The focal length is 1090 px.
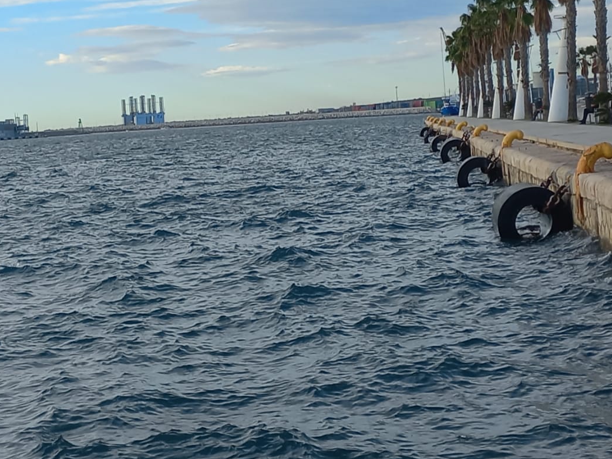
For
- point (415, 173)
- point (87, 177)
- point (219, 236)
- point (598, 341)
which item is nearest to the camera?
point (598, 341)

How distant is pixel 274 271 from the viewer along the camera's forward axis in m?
20.0

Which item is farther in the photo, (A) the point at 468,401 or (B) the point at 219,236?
(B) the point at 219,236

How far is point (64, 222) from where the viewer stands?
3315 cm

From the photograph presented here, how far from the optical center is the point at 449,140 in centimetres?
5271

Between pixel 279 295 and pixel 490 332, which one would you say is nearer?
pixel 490 332

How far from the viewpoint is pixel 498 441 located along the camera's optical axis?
9241mm

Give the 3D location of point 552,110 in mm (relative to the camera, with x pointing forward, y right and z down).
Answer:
(62067, 13868, -6714)

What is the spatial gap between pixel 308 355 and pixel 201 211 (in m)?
21.4

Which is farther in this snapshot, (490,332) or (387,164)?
(387,164)

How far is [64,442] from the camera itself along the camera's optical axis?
9.61m

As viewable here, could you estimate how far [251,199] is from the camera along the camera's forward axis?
3807cm

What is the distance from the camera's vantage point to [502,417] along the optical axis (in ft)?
32.6

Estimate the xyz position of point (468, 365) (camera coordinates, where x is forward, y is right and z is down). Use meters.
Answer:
(12.02, 1.76, 1.47)

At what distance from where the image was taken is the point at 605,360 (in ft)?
38.8

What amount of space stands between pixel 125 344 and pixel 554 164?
45.4ft

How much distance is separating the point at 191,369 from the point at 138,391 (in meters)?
1.08

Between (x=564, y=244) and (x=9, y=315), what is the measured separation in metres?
10.4

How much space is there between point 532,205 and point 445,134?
148 feet

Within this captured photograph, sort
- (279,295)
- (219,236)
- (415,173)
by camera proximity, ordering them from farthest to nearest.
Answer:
(415,173) → (219,236) → (279,295)

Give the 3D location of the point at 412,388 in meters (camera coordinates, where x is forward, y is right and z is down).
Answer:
(11.11, 1.07, 1.59)

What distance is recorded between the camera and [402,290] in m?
17.2

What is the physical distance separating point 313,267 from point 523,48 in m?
63.3
